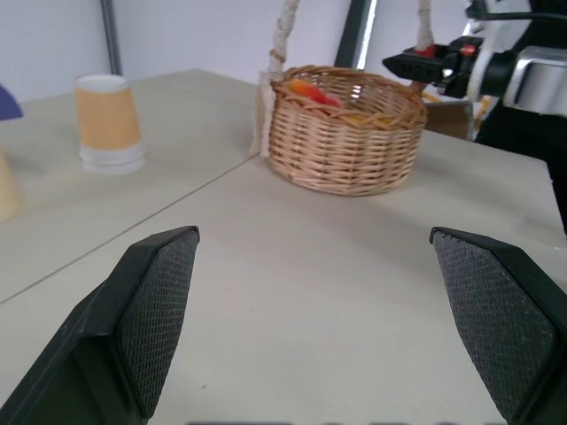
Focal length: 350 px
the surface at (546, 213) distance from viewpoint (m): 0.437
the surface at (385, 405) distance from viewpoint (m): 0.207
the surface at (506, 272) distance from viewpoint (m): 0.071
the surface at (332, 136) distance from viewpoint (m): 0.369
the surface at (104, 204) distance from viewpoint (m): 0.355
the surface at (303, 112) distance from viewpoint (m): 0.370
